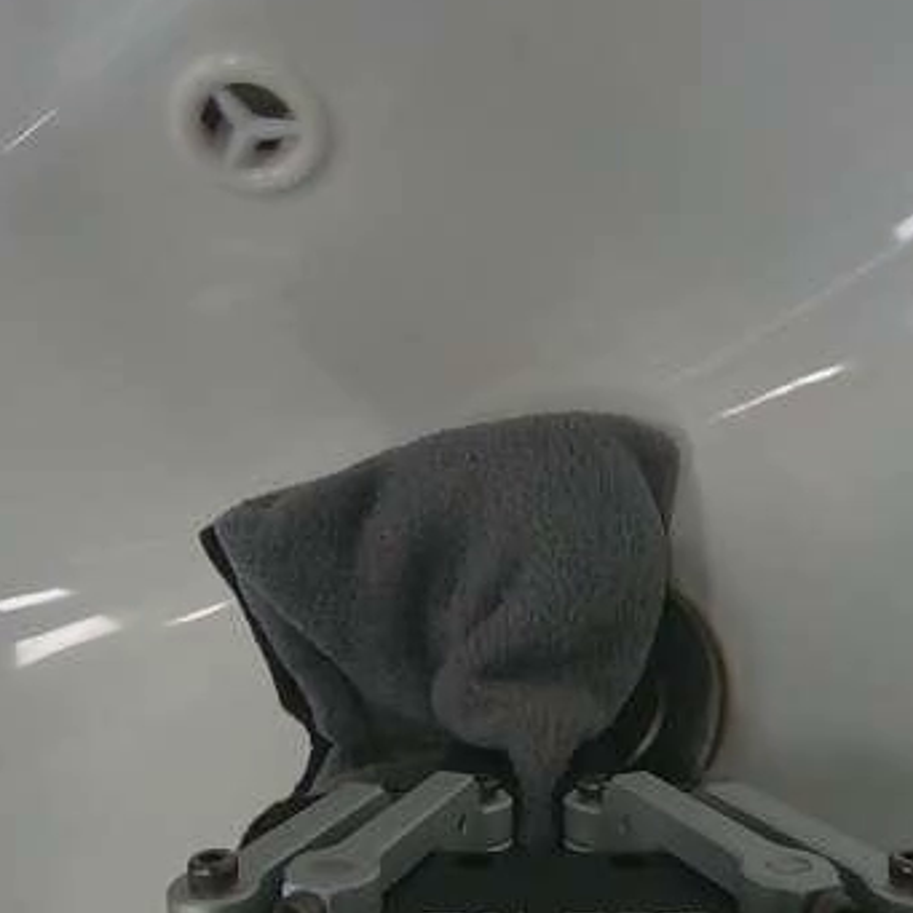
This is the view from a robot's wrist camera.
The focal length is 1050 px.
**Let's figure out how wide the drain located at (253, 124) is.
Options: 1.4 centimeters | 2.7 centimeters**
2.7 centimeters

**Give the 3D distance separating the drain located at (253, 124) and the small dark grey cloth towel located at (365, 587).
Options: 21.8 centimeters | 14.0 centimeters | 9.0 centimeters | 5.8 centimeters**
9.0 centimeters

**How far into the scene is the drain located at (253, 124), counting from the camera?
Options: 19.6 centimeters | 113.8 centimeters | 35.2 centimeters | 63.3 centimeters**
19.6 centimeters

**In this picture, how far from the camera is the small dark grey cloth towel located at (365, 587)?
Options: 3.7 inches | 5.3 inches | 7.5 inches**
7.5 inches

